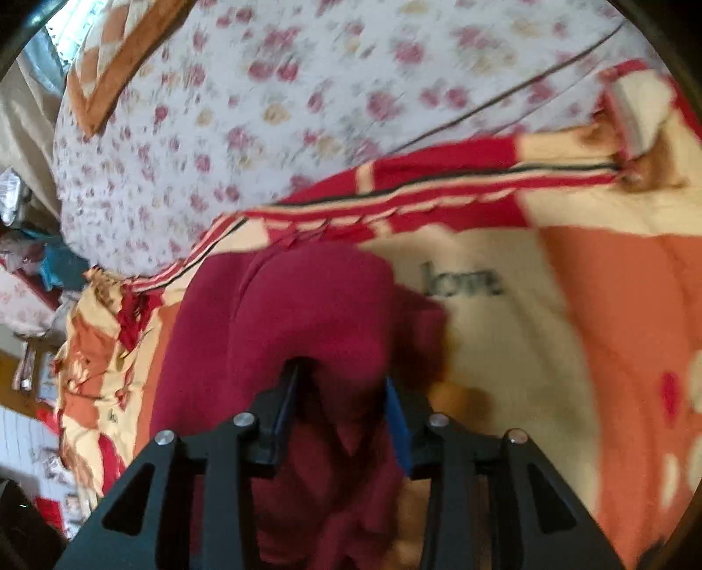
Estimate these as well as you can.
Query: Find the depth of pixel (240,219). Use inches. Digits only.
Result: 11.8
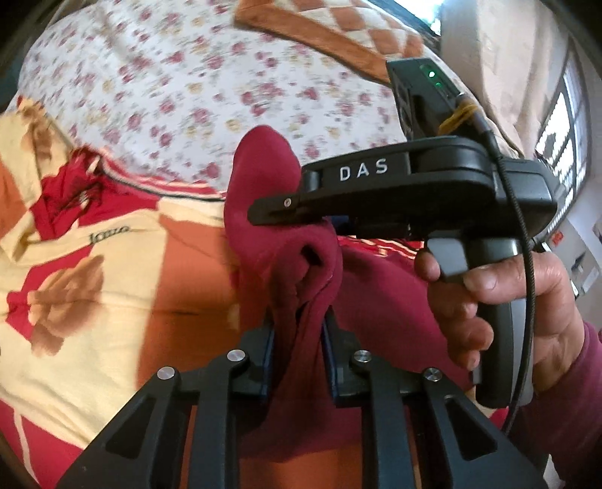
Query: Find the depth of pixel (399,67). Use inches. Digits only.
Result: 3.7
